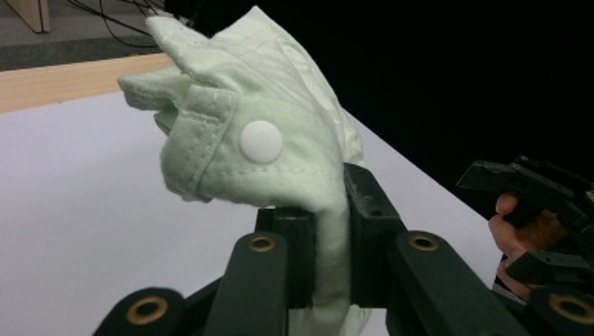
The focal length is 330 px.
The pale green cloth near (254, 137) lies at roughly 8 centimetres from the camera.
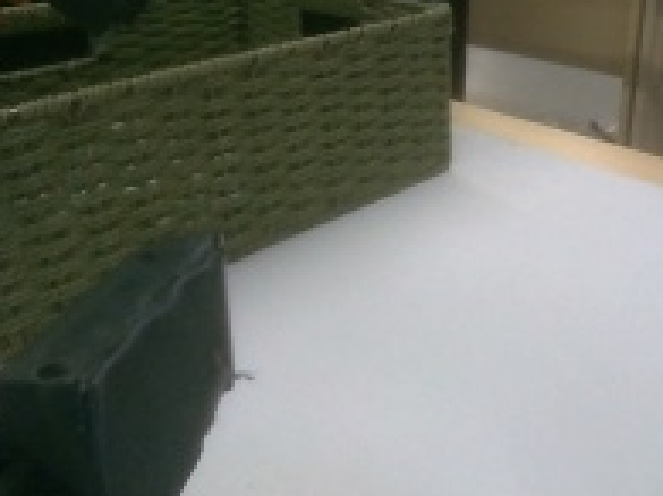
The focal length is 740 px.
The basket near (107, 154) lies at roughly 39 centimetres from the camera.
